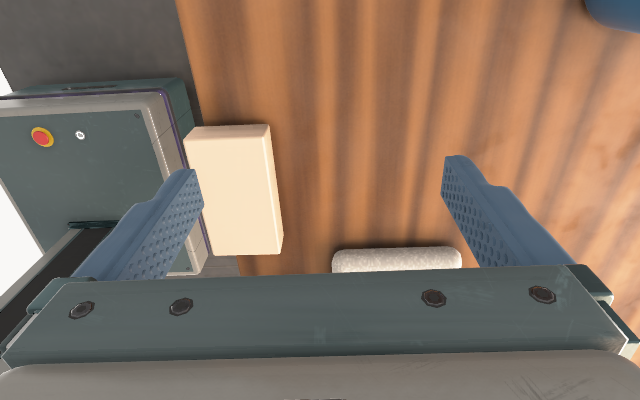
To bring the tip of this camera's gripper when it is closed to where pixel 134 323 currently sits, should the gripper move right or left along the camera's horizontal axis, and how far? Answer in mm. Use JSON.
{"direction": "left", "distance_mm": 36}

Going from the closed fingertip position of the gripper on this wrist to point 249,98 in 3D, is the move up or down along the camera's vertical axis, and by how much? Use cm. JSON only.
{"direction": "up", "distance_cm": 6.8}

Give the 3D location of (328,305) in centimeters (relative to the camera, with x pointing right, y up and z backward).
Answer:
(0.2, -2.1, -7.0)

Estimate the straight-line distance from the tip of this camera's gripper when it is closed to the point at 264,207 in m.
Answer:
0.131

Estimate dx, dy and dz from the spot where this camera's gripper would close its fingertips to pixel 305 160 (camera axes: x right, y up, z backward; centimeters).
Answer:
(-1.2, 2.4, -13.0)

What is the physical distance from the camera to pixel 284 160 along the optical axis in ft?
0.965

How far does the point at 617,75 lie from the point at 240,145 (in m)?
0.274

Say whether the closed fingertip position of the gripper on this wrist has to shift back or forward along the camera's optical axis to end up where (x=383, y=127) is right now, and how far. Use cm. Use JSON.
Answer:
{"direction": "forward", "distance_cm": 11.4}

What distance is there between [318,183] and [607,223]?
0.262 m

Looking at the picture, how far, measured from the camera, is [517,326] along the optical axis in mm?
63

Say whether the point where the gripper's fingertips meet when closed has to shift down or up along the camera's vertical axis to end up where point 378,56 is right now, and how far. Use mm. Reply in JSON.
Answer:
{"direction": "up", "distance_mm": 92}

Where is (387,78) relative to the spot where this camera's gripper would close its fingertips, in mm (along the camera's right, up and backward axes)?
(49, 80, -94)

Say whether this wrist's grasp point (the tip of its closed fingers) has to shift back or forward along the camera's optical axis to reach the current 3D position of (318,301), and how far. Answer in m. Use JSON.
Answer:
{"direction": "back", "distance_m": 0.093}

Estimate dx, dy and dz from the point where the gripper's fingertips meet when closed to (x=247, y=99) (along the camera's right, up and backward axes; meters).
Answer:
(-0.054, 0.067, -0.105)

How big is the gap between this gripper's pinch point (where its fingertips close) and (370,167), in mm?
140

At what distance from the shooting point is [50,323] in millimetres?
70

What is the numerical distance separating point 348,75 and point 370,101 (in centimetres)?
2.5

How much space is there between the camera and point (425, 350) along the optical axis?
62mm

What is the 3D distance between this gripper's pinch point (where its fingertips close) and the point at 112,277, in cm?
9.1

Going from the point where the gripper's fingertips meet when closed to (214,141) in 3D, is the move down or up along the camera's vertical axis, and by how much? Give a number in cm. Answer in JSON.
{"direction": "up", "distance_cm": 3.4}
